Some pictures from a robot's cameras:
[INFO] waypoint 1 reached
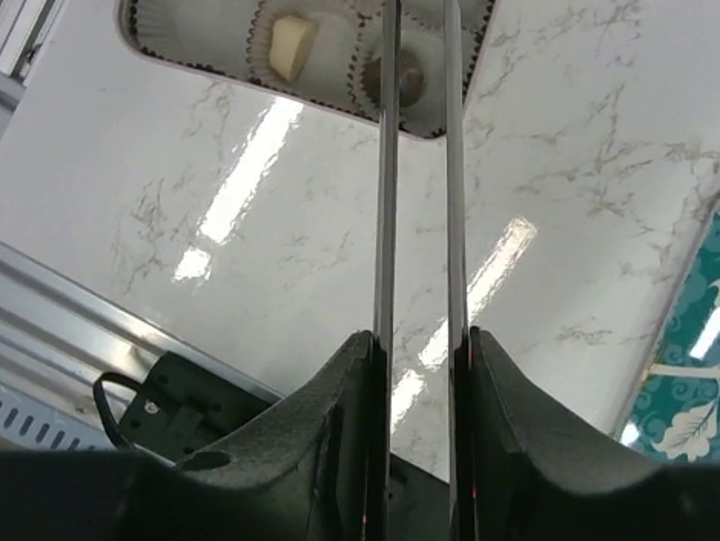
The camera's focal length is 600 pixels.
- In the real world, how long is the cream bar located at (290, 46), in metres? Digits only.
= 0.032
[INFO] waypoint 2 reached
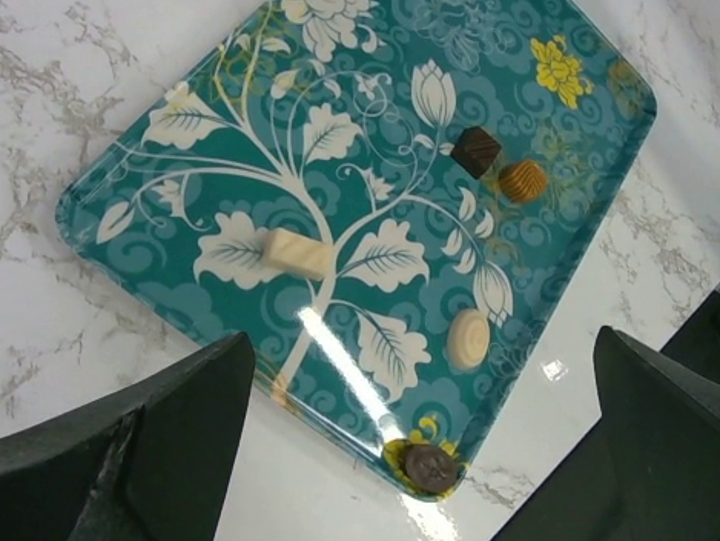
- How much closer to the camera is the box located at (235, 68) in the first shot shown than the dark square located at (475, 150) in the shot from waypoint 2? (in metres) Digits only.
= 0.080
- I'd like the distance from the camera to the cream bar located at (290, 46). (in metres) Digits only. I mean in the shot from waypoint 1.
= 0.324
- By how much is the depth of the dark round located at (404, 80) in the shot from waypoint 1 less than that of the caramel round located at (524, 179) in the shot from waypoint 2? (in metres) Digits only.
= 0.069
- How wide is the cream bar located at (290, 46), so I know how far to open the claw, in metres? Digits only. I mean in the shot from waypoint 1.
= 0.021
